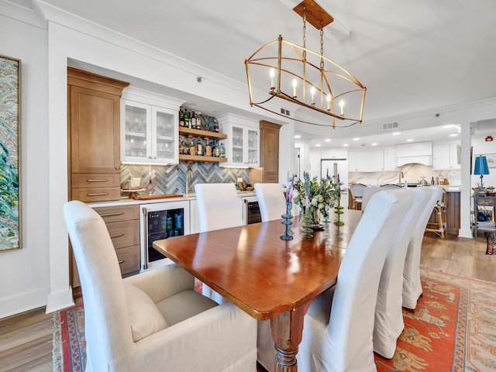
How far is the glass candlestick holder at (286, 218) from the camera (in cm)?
163.1
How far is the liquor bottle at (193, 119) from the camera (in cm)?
359.4
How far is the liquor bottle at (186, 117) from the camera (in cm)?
349.2
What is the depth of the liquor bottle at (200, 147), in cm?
364.6
